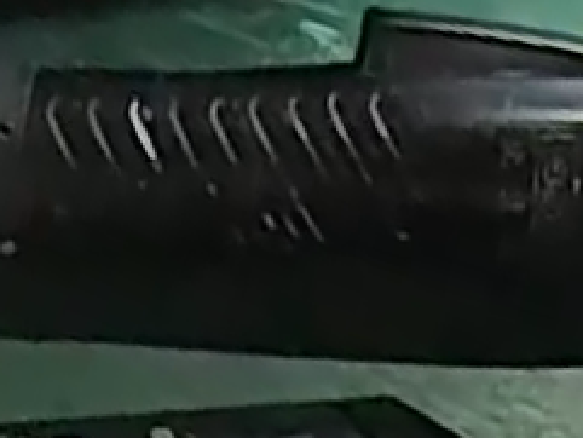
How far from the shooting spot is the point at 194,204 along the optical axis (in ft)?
0.867

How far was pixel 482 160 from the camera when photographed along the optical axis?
0.262 m

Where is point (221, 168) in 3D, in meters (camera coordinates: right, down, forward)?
(-0.012, -0.008, 0.263)

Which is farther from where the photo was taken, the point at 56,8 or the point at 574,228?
the point at 56,8

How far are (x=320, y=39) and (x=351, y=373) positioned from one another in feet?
0.240

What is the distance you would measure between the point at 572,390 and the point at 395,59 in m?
0.067

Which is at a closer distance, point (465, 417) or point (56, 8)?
point (465, 417)

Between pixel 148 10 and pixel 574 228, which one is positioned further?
pixel 148 10

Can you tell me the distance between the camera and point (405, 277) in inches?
10.74

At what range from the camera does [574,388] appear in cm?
28.3

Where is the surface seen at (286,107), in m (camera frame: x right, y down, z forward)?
(-0.001, -0.018, 0.265)

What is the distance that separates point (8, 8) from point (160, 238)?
0.074 metres

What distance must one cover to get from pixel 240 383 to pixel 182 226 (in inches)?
1.23

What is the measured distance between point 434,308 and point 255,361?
33 millimetres

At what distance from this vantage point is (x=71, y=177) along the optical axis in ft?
0.865

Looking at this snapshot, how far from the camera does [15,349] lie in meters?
0.281

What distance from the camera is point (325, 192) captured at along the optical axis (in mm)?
263

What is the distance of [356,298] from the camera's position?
27.6cm

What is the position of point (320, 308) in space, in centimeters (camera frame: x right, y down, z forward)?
(0.5, 1.5, 27.7)

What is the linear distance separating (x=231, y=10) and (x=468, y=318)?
84 mm

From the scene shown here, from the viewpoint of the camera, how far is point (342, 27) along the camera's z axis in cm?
32.1
